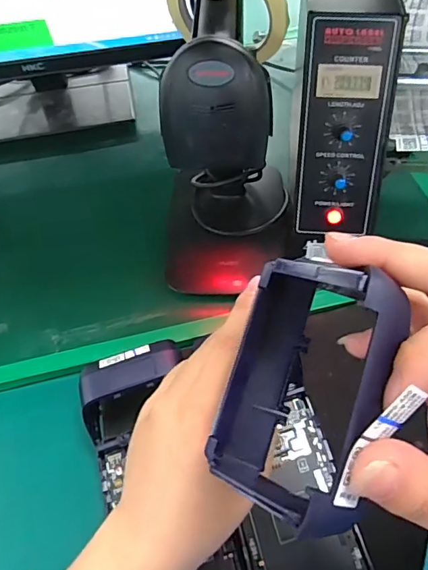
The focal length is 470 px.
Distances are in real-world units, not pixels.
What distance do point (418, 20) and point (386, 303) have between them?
14.69 inches

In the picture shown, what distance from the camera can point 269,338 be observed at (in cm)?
19.2

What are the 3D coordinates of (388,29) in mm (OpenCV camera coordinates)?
(127, -186, 312)

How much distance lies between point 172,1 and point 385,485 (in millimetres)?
373

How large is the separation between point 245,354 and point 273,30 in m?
0.28

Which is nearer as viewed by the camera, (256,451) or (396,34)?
(256,451)

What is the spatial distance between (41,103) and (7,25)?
12.6 cm

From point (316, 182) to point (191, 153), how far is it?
13.7 centimetres

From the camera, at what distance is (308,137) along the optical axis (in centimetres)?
36.3

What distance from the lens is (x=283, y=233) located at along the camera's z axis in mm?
464

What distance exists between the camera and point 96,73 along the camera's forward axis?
25.40 inches

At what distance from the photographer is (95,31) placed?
531 mm

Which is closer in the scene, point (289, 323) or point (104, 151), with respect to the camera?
point (289, 323)

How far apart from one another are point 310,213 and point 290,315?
0.738ft

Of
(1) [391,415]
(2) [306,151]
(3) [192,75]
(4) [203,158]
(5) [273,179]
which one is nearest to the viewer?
(1) [391,415]

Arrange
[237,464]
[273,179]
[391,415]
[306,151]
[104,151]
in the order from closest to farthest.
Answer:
[391,415], [237,464], [306,151], [273,179], [104,151]

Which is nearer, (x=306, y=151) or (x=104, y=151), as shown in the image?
(x=306, y=151)

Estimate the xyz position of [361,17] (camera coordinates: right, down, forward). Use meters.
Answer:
(0.107, -0.195, 0.313)

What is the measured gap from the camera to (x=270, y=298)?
190 millimetres

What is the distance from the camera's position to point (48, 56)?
0.54 meters

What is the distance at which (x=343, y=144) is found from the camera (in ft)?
1.19

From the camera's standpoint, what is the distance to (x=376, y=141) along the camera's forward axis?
1.180ft

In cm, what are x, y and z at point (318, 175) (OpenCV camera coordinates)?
(8.9, -9.3, 38.1)
